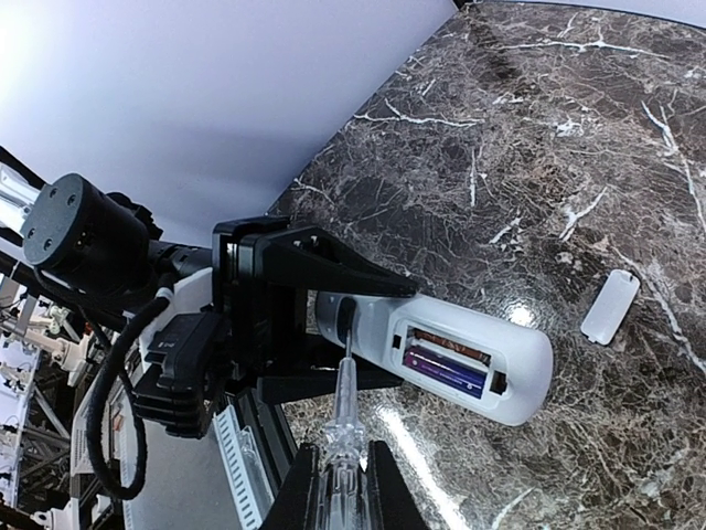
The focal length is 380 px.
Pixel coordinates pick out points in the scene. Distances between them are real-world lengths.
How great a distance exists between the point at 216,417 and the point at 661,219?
583 millimetres

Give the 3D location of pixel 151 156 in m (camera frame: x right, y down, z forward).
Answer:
(-0.341, -0.196, 0.598)

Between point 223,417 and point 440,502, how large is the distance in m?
0.34

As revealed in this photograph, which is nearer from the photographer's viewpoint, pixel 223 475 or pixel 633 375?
pixel 633 375

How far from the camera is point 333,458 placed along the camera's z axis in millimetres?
84

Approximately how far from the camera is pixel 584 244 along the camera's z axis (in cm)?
28.3

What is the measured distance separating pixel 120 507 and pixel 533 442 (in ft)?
2.51

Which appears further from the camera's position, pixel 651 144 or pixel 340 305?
pixel 651 144

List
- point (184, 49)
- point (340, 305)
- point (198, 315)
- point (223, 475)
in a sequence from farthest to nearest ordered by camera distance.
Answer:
point (184, 49), point (223, 475), point (340, 305), point (198, 315)

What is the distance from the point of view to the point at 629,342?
22.4 cm

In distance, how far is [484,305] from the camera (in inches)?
12.86

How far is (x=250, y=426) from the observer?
447 millimetres

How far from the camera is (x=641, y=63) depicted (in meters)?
0.30

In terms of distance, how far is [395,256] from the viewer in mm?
427

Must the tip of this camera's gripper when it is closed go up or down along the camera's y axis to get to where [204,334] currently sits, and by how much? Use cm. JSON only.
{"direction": "up", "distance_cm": 2.6}

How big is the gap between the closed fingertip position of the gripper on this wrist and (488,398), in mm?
83

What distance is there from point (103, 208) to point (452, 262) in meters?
0.31

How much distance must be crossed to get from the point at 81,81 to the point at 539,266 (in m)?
0.71

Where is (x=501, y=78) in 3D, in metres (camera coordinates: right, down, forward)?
(0.218, -0.257, 0.445)

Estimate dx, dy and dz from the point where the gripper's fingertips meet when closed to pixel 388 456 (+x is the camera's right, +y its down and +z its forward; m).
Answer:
(0.011, -0.007, -0.012)

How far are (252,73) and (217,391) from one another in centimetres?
60.6

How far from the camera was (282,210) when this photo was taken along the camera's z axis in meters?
0.66

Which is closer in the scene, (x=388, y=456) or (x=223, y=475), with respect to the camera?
(x=388, y=456)

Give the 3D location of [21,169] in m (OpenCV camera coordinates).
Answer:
(-0.383, -0.115, 0.328)

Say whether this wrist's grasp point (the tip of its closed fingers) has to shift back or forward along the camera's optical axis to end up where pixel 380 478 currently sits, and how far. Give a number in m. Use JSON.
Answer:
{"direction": "back", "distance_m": 0.021}

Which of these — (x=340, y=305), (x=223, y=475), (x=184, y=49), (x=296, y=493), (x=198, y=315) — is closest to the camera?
(x=296, y=493)

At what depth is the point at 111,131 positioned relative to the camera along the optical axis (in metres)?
0.54
